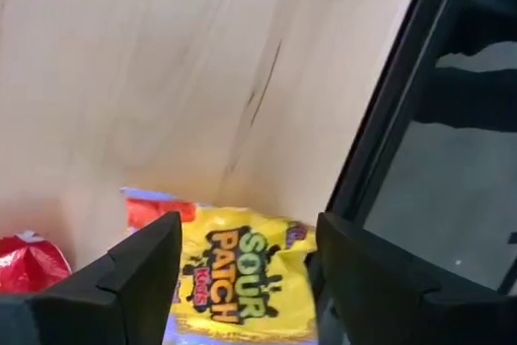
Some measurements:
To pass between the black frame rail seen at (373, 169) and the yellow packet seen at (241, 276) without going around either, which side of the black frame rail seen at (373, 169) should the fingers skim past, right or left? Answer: Left
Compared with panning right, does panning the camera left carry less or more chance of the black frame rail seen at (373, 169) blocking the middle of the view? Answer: Less
